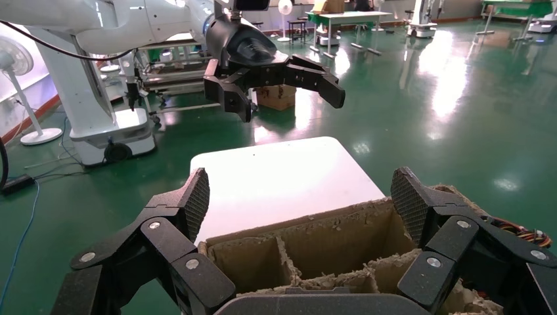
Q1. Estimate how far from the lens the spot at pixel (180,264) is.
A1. 0.081 m

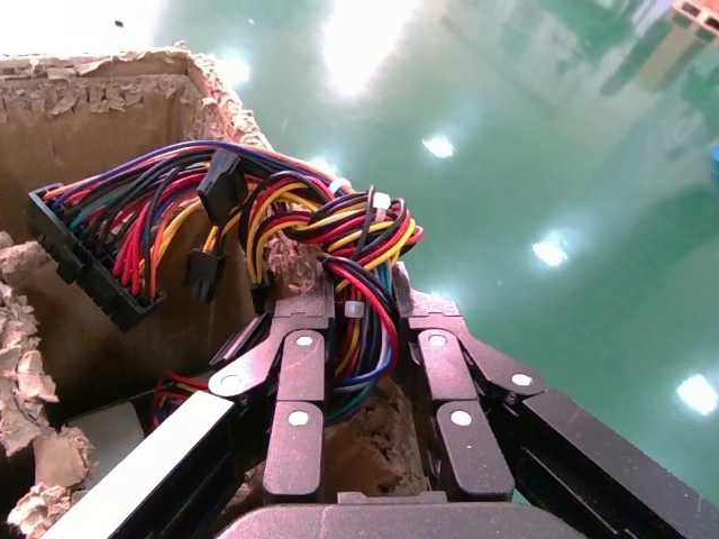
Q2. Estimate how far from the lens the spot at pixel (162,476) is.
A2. 0.073 m

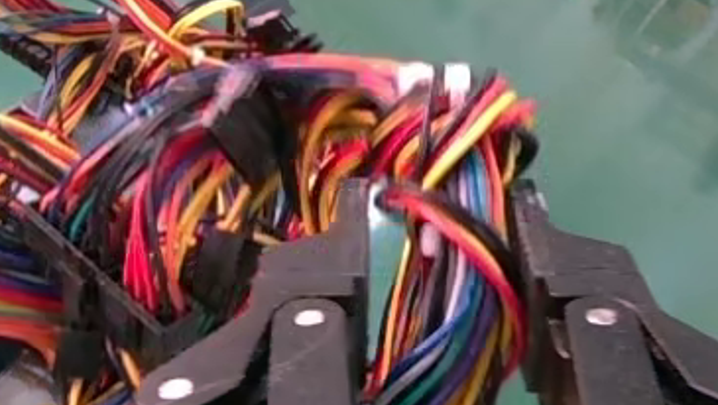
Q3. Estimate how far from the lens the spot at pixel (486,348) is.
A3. 0.136 m

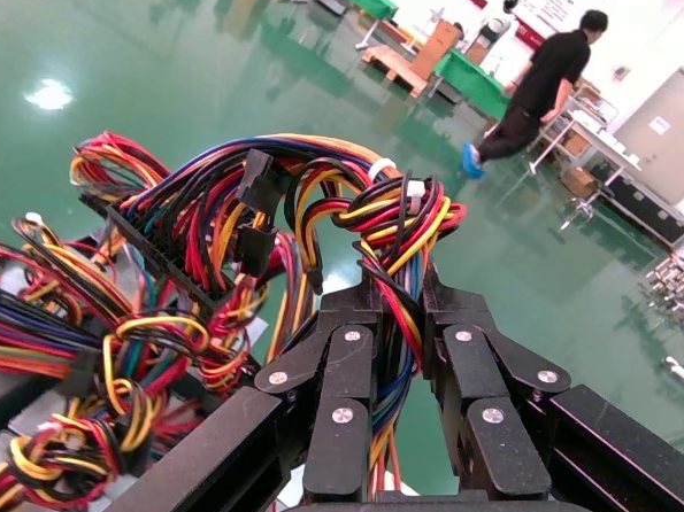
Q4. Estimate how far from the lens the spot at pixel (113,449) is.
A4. 0.198 m

